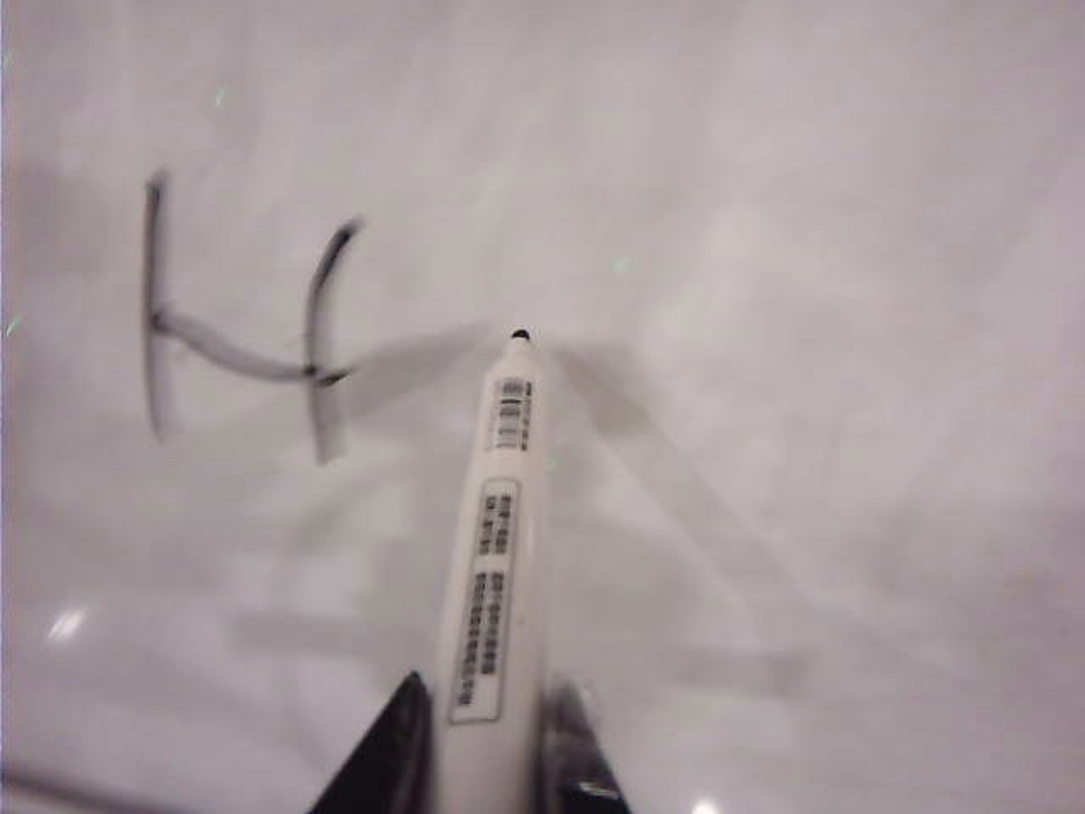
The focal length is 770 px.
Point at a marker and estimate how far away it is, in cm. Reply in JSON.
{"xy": [487, 677], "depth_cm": 9.7}
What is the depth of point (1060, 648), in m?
0.230
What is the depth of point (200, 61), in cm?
18.1
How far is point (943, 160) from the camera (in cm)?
17.2
